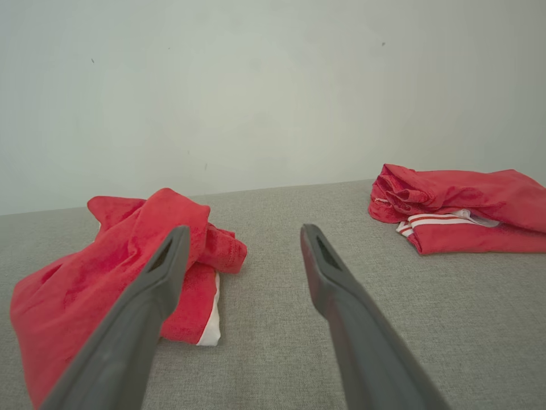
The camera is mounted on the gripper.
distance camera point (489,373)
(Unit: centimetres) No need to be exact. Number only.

18

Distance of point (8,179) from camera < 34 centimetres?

no

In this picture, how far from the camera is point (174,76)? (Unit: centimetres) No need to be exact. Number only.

57

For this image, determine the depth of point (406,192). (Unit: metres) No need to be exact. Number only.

0.31

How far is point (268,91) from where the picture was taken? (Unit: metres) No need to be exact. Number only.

0.58

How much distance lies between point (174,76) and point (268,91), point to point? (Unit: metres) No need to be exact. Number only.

0.19

